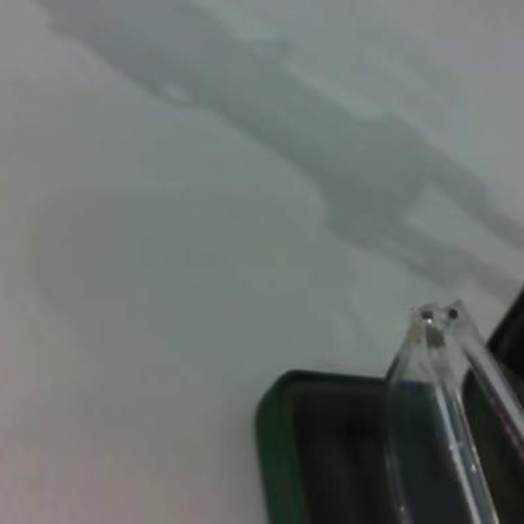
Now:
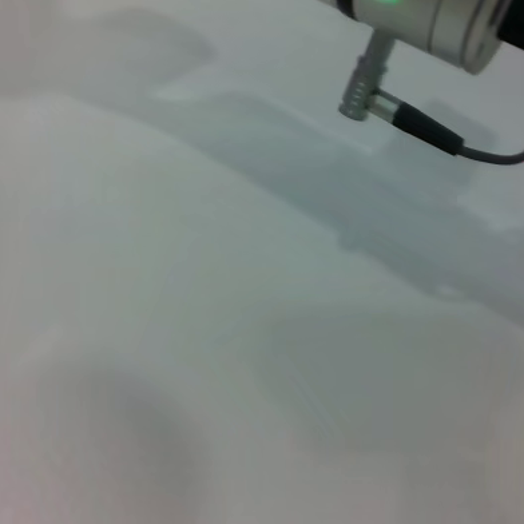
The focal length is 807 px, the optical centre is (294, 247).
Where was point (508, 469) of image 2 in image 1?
[240, 287]
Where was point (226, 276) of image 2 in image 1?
out of view
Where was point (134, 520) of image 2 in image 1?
out of view
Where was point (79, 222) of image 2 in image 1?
out of view
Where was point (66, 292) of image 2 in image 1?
out of view
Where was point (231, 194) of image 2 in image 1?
out of view
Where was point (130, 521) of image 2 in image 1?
out of view
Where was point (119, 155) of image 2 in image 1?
out of view
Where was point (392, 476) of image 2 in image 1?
[101, 287]
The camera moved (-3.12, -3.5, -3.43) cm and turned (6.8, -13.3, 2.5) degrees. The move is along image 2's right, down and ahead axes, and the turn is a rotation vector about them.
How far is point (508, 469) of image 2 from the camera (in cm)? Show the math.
Match in image 1: (240, 287)
Lens distortion: small
With the camera's turn undone = (240, 287) rotated by (-6.8, 13.3, -2.5) degrees = (433, 384)
Shift in y = 384 - 469 = -85 px
Pixels from centre = 384 - 247 = 137 px
Depth = (focal length * move down - pixels from centre * move ahead) / shift = (807 * (-3.5) - 137 * (-3.43)) / (-85) = (-2824.5 - (-469.91)) / (-85) = -2354.59 / (-85) = 27.7 cm
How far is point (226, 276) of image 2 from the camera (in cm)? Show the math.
Match in image 1: out of view, so can't triangulate
Depth by eye ≈ 31.1 cm
